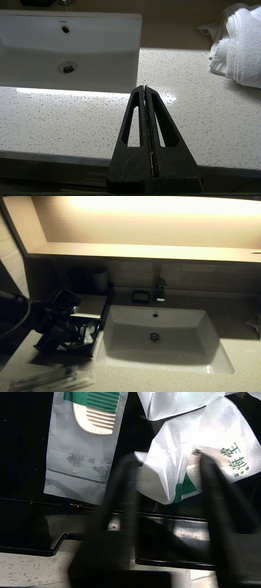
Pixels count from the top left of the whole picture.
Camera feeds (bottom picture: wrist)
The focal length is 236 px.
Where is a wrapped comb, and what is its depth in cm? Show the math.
Position in the image: (88, 412)
Edges: (52, 407), (120, 423)
Apparent size = sqrt((120 - 52)^2 + (423 - 407)^2) = 70 px
True size: about 4.0 cm
Depth = focal length * true size / apparent size = 236 * 4.0 / 70 = 13.5 cm
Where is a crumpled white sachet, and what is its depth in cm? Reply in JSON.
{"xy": [164, 472], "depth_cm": 11.4}
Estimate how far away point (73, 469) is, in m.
0.148
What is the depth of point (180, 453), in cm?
11.4
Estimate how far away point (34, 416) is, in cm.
13.8
